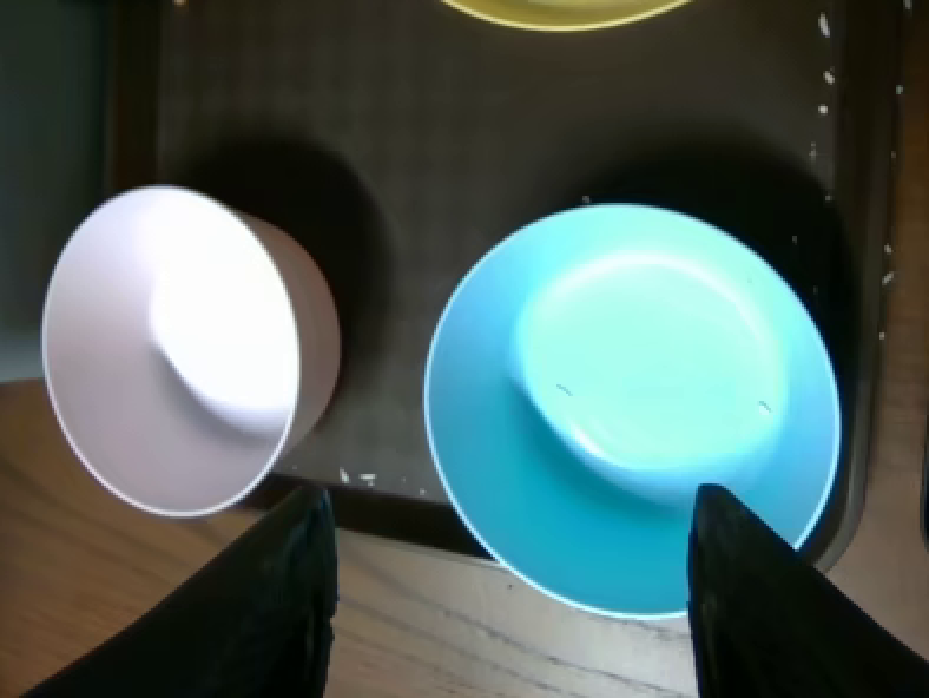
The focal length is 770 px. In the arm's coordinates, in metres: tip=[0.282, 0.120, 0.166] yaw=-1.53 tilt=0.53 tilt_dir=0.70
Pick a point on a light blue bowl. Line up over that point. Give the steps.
Light blue bowl: at (633, 371)
Where the gripper would land: (678, 368)
Error right in the image ≈ -0.015 m
Error up in the image ≈ -0.002 m
Image right, in the arm's axes = (cos(yaw), sin(yaw)) = (cos(-1.53), sin(-1.53)) = (0.041, -0.999)
Image up, in the arm's axes = (-sin(yaw), cos(yaw)) = (0.999, 0.041)
Move = error right × image right + error up × image up = -0.015 × (0.041, -0.999) + (-0.002) × (0.999, 0.041) = (-0.003, 0.015) m
Target = tip + move = (0.282, 0.120) + (-0.003, 0.015) = (0.279, 0.135) m
Length of the move = √((-0.003)² + 0.015²) = 0.015 m
Lined up already (within 0.02 m)? 0.015 < 0.02, so yes
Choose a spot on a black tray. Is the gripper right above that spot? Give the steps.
Black tray: at (397, 123)
Where the gripper would land: (678, 368)
Error right in the image ≈ -0.106 m
Error up in the image ≈ 0.086 m
Image right, in the arm's axes = (cos(yaw), sin(yaw)) = (cos(-1.53), sin(-1.53)) = (0.041, -0.999)
Image up, in the arm's axes = (-sin(yaw), cos(yaw)) = (0.999, 0.041)
Move = error right × image right + error up × image up = -0.106 × (0.041, -0.999) + 0.086 × (0.999, 0.041) = (0.082, 0.109) m
Target = tip + move = (0.282, 0.120) + (0.082, 0.109) = (0.364, 0.229) m
Length of the move = √(0.082² + 0.109²) = 0.136 m
Lined up (within 0.02 m)? 0.136 ≥ 0.02, so no
